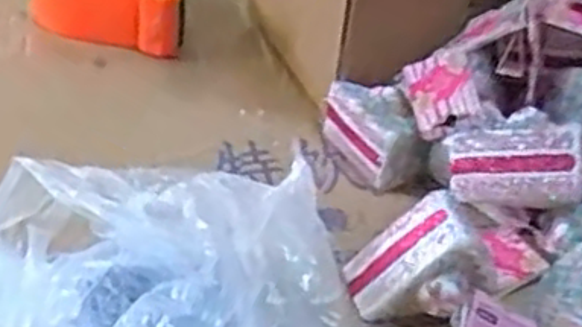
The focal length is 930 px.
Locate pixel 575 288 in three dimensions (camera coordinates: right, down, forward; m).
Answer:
(0.172, 0.075, 0.560)

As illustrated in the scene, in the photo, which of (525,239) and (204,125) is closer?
(525,239)

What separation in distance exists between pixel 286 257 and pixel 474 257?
12.1 centimetres

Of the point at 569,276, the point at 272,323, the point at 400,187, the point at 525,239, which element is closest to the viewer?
the point at 272,323

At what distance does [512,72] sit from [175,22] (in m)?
0.293

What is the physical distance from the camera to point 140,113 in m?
0.784

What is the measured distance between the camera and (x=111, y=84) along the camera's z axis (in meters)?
0.808

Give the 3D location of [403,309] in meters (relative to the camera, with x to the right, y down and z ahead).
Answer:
(0.070, 0.091, 0.578)

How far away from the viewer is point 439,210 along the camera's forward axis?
0.581 metres

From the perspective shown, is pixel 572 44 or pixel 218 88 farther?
pixel 218 88

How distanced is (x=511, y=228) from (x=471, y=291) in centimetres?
10.5

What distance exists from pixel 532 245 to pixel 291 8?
1.067 feet

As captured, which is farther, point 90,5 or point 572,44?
point 90,5

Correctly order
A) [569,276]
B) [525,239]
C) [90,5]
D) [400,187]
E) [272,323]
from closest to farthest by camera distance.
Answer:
[272,323], [569,276], [525,239], [400,187], [90,5]

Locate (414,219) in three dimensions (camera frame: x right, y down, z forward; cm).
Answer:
(7.9, 3.6, 59.7)

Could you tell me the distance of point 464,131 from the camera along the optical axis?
0.670 m

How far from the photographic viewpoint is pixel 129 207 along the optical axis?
56.9 cm

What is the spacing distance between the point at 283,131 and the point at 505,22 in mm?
188

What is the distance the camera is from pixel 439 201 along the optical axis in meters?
0.591

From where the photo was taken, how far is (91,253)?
0.527 meters

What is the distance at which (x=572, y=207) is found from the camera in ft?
2.067

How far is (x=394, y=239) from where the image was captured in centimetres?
59.8

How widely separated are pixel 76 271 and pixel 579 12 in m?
0.390
